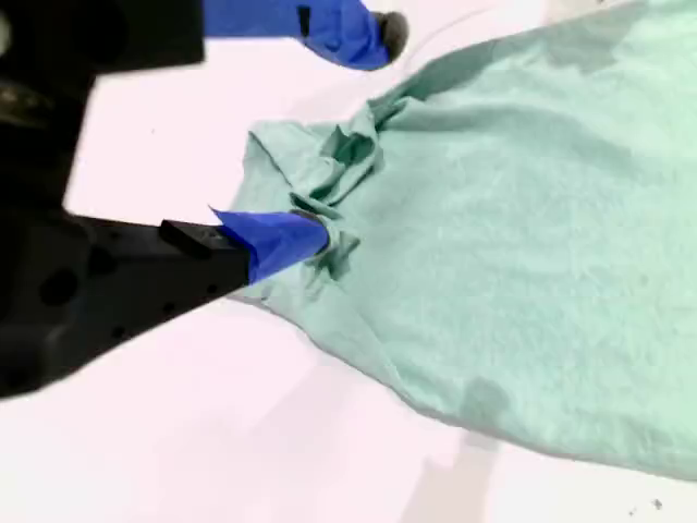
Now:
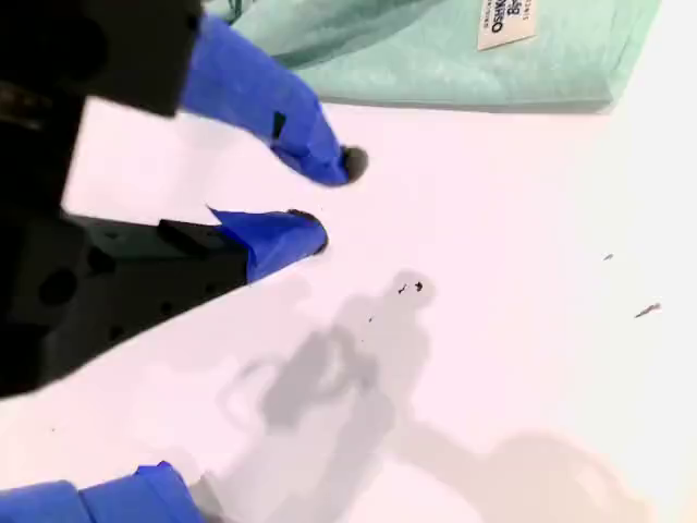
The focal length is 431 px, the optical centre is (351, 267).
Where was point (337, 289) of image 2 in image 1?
[532, 470]
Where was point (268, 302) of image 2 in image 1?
[430, 497]
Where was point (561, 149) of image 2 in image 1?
out of view
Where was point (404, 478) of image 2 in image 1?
out of view
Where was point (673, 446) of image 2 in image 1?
out of view
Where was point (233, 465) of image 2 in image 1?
out of view
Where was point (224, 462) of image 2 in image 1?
out of view
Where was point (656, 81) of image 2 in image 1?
out of view
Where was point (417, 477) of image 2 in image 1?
out of view
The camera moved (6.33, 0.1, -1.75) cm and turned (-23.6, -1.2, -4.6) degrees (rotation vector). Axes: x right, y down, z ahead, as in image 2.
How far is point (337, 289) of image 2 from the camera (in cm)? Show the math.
In image 1: (532, 470)
Lens distortion: small
Without the rotation = (532, 470) rotated by (23.6, 1.2, 4.6) degrees = (515, 293)
Disparity in x = 515 - 337 = 178 px
Pixels from centre = 515 - 351 = 164 px
Depth = (focal length × move right - pixels from centre × move ahead) / disparity = (431 × 6.33 - 164 × (-1.75)) / 178 = (2728.23 - (-287)) / 178 = 3015.23 / 178 = 16.9 cm
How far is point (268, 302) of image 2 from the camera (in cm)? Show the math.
In image 1: (430, 497)
Lens distortion: small
Without the rotation = (430, 497) rotated by (23.6, 1.2, 4.6) degrees = (420, 306)
Disparity in x = 420 - 268 = 152 px
Pixels from centre = 420 - 351 = 69 px
Depth = (focal length × move right - pixels from centre × move ahead) / disparity = (431 × 6.33 - 69 × (-1.75)) / 152 = (2728.23 - (-120.75)) / 152 = 2848.98 / 152 = 18.7 cm
